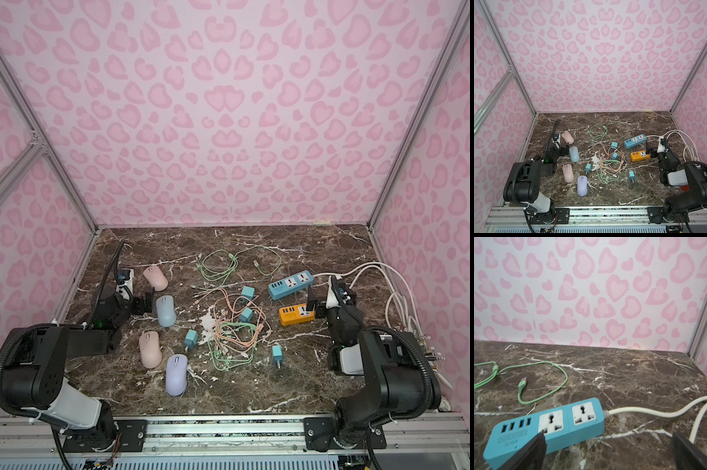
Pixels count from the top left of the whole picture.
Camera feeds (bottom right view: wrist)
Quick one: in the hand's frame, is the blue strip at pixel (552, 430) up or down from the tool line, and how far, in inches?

3.5 down

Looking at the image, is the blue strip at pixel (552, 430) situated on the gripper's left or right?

left

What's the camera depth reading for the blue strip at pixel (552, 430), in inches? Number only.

7.4

